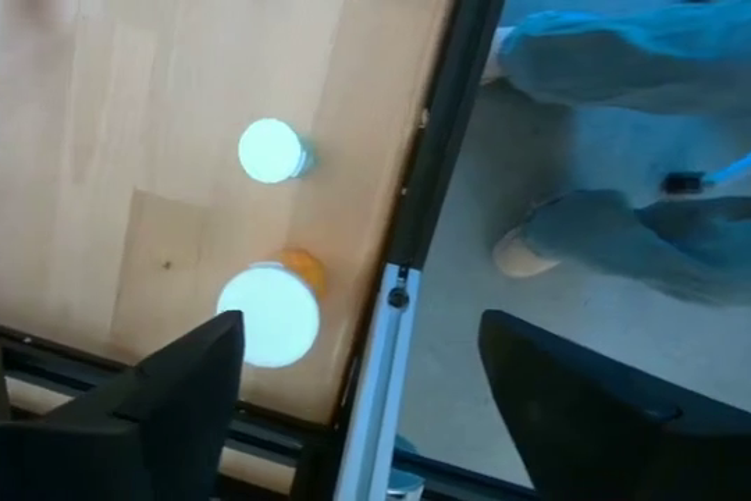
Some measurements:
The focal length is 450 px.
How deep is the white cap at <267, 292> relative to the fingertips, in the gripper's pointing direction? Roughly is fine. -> 78mm
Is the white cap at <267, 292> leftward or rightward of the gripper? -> left
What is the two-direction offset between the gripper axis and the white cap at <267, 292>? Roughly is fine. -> 31mm left and 25mm down
